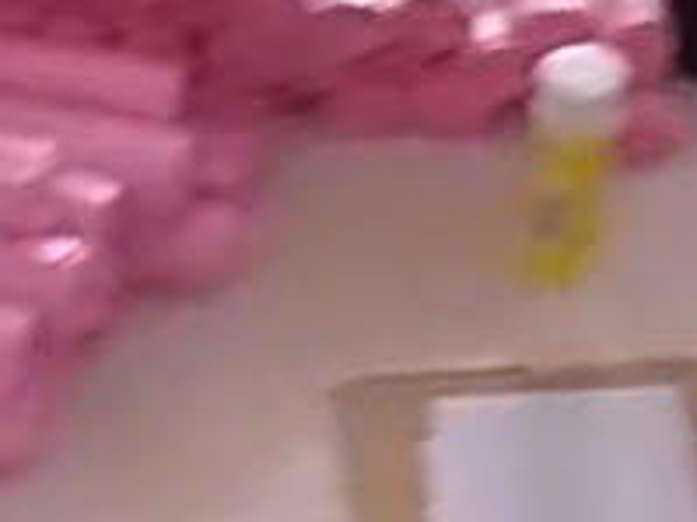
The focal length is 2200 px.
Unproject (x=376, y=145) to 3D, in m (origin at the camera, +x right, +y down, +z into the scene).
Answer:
(0.009, -0.040, 0.756)

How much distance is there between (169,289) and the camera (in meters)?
0.70

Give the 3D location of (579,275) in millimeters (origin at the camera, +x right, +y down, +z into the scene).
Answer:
(74, 4, 719)

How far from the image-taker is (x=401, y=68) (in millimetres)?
746

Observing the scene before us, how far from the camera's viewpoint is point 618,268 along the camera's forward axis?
72.1 cm

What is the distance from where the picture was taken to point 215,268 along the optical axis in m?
0.70

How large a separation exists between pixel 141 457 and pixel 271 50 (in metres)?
0.14

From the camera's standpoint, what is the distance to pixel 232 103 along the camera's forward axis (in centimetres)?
73.1

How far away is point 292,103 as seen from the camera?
759mm

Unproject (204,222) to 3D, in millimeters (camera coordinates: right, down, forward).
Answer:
(-46, -12, 709)

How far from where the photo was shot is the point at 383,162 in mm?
750

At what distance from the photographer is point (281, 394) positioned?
68.2 cm

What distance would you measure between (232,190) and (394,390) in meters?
0.09

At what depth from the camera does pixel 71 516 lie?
2.149 feet
